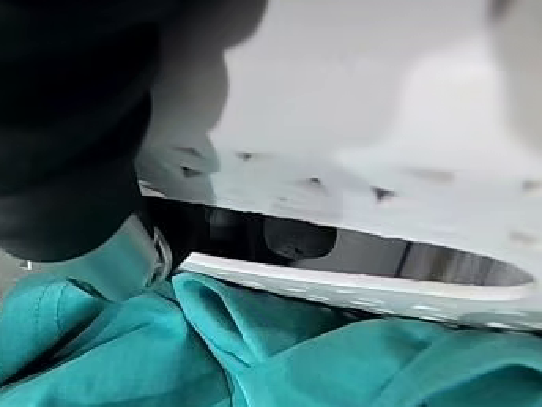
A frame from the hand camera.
Q1. The spot at (90,281) closer than the spot at (448,197)? (yes/no)
A1. No

Q2. What's the spatial distance between the spot at (448,197) and the spot at (238,316) (centimetres)? Digits only.
A2. 8.5

Q3. Range to the spot at (158,369) (centimetres)? Digits only.
A3. 14.2

Q4. What's the depth of the spot at (311,207) in this frame (centimetres)? Digits only.
A4. 8.5

